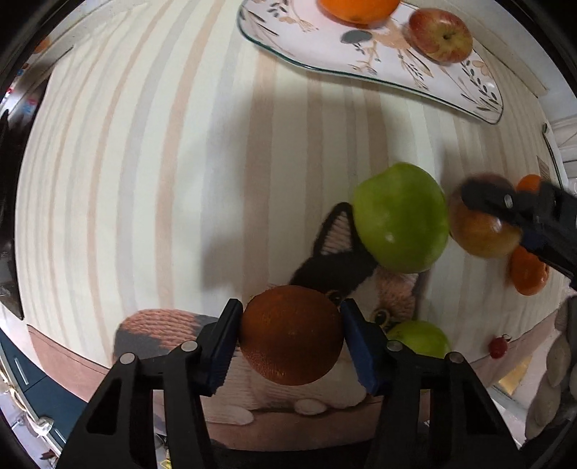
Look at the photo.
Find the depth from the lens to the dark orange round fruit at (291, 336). approx. 8.6 cm
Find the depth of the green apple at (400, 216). approx. 9.2 cm
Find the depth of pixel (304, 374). approx. 8.6 cm
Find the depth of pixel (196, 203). approx. 13.3 cm
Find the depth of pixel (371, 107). approx. 13.5 cm
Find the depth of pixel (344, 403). approx. 14.7 cm
